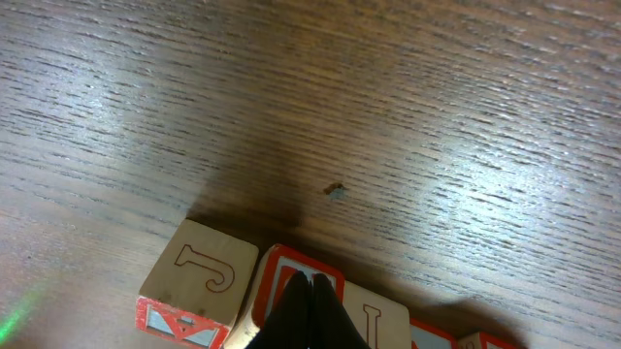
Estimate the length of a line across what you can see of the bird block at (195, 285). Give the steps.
True span ≈ 2.9 cm
Edge pixels: (152, 270), (240, 302)
Apparent span = √((240 − 152)² + (302 − 270)²) = 94 px
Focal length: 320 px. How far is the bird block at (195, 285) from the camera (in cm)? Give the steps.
Distance from the camera = focal length × true span / apparent span = 320 × 2.9 / 94 = 9.9 cm
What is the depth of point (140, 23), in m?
0.070
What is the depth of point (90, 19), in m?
0.071
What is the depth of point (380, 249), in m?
0.104
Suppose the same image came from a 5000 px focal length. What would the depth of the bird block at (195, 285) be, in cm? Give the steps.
Distance from the camera = focal length × true span / apparent span = 5000 × 2.9 / 94 = 154.3 cm
